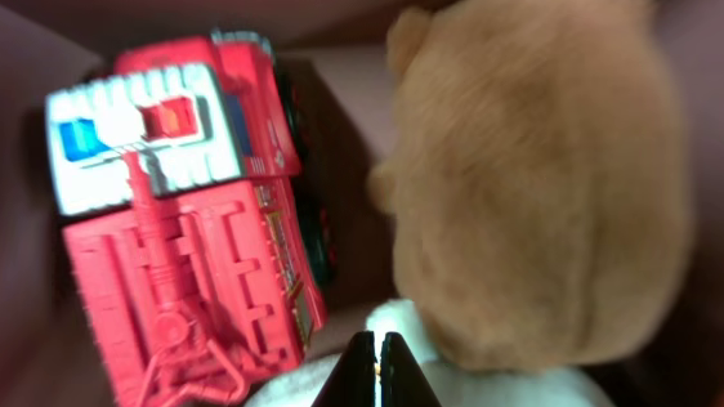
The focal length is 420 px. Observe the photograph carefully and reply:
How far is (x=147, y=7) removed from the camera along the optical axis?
0.116 m

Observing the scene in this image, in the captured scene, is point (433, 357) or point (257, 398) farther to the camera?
point (257, 398)

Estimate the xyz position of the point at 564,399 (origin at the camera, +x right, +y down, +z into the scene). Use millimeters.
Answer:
(52, 50, 103)

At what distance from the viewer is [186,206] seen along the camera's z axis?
9.7cm

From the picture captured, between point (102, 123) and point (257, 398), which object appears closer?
point (102, 123)

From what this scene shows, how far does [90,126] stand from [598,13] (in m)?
0.110

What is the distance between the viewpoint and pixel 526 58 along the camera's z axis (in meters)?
0.085

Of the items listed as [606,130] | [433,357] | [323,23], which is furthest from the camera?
[323,23]

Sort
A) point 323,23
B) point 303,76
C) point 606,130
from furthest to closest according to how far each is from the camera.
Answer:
point 303,76, point 323,23, point 606,130

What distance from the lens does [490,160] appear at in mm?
88

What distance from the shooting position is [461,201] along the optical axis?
0.094 metres

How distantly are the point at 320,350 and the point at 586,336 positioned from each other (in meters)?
0.104

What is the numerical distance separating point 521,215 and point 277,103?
7.7 centimetres

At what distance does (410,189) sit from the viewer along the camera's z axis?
0.107 meters

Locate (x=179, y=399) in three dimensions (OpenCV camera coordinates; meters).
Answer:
(-0.041, 0.045, 0.097)

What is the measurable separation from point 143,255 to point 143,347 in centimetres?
2.1

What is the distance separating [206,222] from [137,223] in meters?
0.014

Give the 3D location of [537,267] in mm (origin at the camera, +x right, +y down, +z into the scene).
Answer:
(37, 13, 86)

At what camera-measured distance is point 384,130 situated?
162 millimetres

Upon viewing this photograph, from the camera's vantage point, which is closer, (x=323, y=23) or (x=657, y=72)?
(x=657, y=72)

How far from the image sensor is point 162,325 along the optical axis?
94 millimetres

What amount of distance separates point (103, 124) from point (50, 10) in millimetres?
44

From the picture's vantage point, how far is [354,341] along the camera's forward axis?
8.6 centimetres
